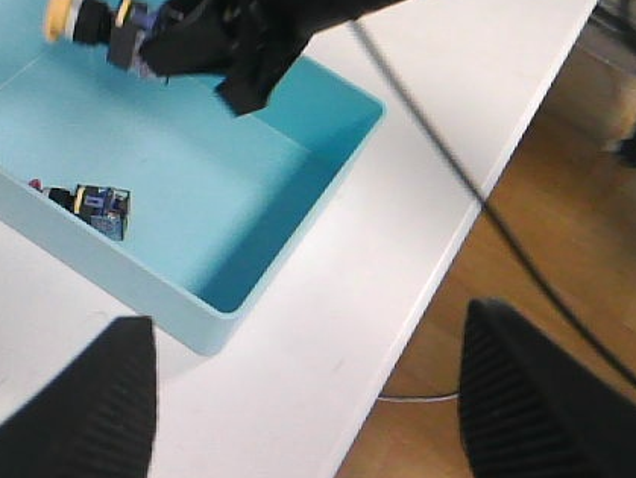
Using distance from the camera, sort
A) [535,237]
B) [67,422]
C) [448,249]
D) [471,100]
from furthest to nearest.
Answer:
[535,237] > [471,100] > [448,249] > [67,422]

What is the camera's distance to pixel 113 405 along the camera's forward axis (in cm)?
8.4

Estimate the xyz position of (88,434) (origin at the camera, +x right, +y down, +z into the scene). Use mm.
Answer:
(-23, 19, 76)

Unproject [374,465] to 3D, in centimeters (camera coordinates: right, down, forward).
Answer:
(10.3, 40.9, 140.9)

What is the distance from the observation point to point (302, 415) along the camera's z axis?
0.582 m

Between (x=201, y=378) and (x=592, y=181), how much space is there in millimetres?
1522

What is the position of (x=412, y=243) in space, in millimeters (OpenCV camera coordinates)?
(86, 4, 678)

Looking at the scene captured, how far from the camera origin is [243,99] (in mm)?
393

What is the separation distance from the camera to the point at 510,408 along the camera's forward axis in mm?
98

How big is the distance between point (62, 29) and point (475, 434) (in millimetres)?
387

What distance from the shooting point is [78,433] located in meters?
0.074

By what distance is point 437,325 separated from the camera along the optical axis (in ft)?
5.148

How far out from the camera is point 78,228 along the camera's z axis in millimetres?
512

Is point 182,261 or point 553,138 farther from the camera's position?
point 553,138

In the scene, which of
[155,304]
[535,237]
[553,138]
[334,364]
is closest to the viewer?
[155,304]

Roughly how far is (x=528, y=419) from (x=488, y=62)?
77.9 centimetres

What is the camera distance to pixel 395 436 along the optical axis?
1.443 m

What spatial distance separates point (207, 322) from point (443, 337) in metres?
1.107

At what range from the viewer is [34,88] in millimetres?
652

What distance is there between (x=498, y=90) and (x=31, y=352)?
1.749 ft

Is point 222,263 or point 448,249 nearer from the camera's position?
point 222,263

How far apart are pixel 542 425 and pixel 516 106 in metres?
0.749
